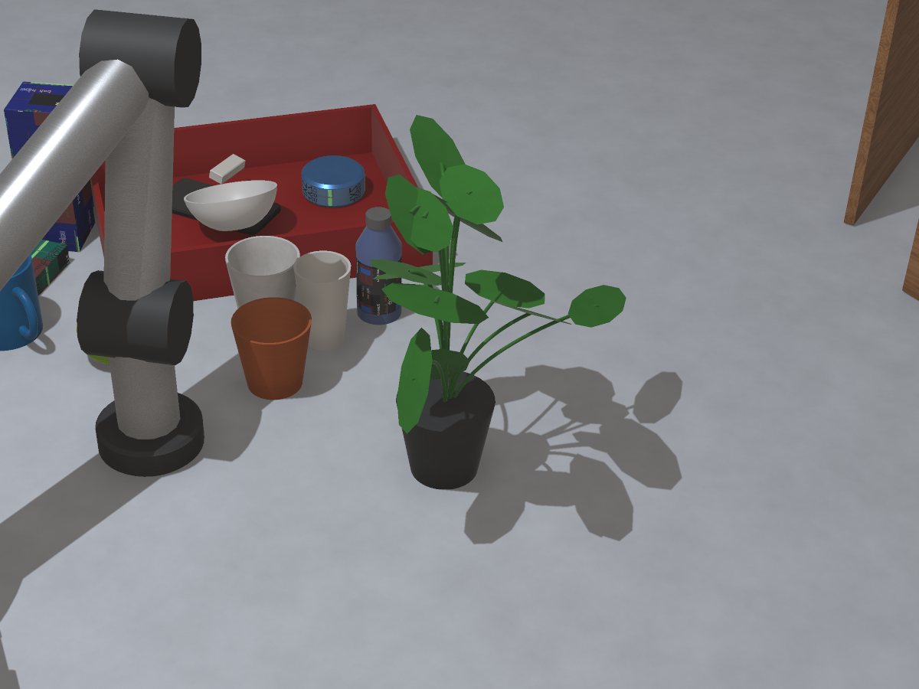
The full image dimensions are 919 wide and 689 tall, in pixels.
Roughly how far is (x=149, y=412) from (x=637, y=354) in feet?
1.912

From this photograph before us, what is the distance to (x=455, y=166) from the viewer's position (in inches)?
59.91

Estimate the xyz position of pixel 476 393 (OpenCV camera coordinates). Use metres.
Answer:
(0.018, 0.052, 1.678)

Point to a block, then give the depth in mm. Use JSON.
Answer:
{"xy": [227, 168], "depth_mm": 2105}

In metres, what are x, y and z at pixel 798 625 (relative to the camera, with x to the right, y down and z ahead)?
(0.330, 0.274, 1.552)

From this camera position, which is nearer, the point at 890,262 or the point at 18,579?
the point at 18,579

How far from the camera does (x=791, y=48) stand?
8.368 feet

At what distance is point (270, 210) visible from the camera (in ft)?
6.915

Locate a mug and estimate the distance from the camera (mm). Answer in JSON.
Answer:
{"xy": [20, 309], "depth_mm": 1850}

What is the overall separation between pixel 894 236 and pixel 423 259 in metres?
0.630

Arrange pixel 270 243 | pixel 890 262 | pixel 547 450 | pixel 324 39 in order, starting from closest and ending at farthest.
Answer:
1. pixel 547 450
2. pixel 270 243
3. pixel 890 262
4. pixel 324 39

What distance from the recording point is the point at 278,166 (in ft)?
7.267

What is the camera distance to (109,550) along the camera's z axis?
63.45 inches

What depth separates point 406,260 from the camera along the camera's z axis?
2015 millimetres

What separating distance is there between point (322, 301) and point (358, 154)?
0.467 m

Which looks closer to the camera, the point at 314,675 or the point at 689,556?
the point at 314,675

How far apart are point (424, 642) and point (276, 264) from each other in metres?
0.583

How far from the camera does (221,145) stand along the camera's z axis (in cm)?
217.8

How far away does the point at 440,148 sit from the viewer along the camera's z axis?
1.572 metres
